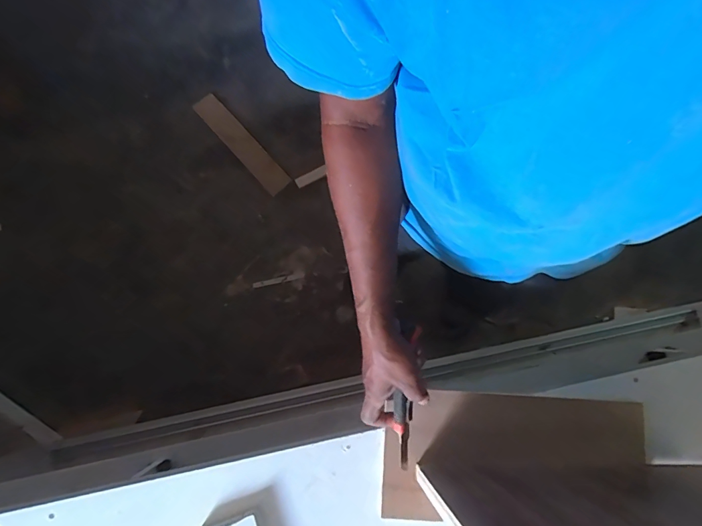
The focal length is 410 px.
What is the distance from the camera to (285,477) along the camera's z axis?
0.563 m

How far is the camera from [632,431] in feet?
1.871

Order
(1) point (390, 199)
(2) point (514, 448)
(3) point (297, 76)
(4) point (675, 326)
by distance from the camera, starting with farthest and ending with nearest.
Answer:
1. (4) point (675, 326)
2. (2) point (514, 448)
3. (1) point (390, 199)
4. (3) point (297, 76)

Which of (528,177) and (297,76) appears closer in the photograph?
(528,177)

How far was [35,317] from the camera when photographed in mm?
1477

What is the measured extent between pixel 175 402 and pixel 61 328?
0.632 meters

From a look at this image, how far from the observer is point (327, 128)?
1.341 ft

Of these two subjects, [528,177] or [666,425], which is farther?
[666,425]

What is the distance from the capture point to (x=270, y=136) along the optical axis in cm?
149.2

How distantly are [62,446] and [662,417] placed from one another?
1.380 m

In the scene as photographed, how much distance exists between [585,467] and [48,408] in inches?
71.40

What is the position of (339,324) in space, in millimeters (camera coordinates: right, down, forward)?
(-40, 207, 1378)

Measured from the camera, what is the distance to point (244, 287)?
1.376 metres

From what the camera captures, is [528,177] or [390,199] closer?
[528,177]

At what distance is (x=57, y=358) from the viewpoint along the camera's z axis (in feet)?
5.158

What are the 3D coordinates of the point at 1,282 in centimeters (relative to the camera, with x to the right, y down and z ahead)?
(-117.9, 6.4, 137.8)

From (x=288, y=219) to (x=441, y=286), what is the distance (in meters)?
0.559

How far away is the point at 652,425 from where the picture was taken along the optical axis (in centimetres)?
58.5

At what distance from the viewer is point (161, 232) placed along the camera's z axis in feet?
4.476

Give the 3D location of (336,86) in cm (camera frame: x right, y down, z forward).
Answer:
(-1.2, -15.2, 35.3)

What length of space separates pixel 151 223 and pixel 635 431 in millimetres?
1353

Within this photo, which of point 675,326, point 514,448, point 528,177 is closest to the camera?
point 528,177

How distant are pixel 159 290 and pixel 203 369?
0.320 meters
